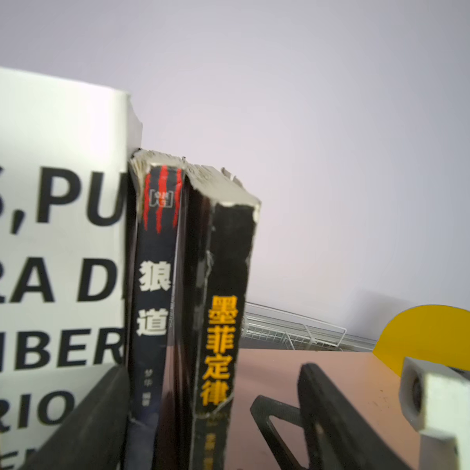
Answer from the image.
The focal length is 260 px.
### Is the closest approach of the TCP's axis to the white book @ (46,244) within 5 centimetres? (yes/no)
No

